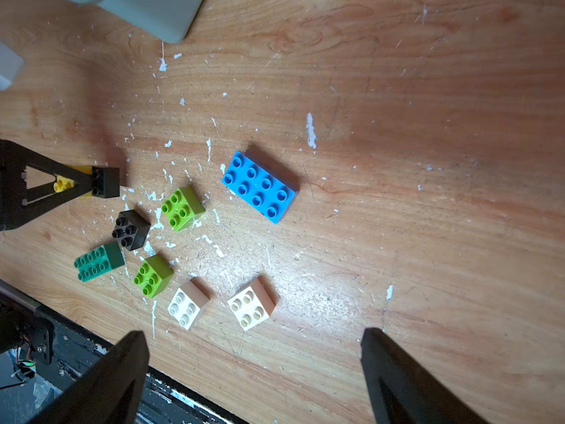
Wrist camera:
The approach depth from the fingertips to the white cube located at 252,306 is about 3.8 in.
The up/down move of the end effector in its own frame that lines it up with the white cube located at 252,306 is 3.5 in down.
